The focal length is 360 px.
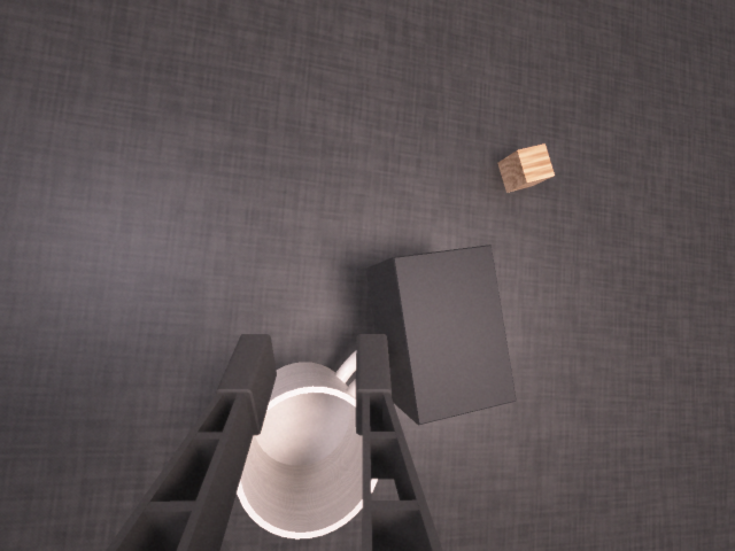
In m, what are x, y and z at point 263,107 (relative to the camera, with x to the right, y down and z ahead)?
(-0.081, -0.132, 0.286)

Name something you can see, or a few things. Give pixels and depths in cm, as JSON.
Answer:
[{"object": "block", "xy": [526, 168], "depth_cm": 30.3}, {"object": "box", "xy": [442, 332], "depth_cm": 22.5}, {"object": "mug", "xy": [306, 454], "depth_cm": 27.0}]

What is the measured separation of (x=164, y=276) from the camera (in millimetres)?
261

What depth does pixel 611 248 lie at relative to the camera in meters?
0.35

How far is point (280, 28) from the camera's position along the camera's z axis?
29.3cm

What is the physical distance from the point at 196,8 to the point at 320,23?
0.311ft

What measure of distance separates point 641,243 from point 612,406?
0.527 ft

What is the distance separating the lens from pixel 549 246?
1.102 feet

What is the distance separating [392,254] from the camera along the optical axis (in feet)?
0.99

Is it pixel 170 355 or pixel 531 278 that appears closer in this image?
pixel 170 355

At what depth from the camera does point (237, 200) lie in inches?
10.87

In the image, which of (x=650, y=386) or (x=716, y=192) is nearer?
(x=650, y=386)

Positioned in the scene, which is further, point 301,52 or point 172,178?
point 301,52

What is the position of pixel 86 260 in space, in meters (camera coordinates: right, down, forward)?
(-0.193, -0.011, 0.251)

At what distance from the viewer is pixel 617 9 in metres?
0.38

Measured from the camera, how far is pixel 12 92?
248 mm

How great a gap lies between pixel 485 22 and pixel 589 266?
9.76 inches

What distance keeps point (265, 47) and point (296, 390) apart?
0.26 metres
